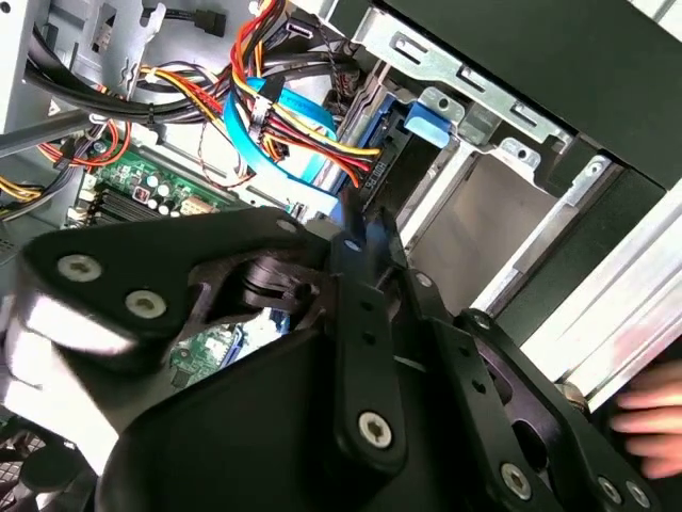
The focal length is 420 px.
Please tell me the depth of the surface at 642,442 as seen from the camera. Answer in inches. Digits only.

14.6

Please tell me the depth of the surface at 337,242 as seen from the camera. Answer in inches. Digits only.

4.9

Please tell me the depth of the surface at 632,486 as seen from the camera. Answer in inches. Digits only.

3.2

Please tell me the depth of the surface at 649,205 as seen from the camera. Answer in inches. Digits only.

5.9

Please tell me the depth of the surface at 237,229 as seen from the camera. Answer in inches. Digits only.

3.9

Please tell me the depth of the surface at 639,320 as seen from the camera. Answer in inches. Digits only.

14.9

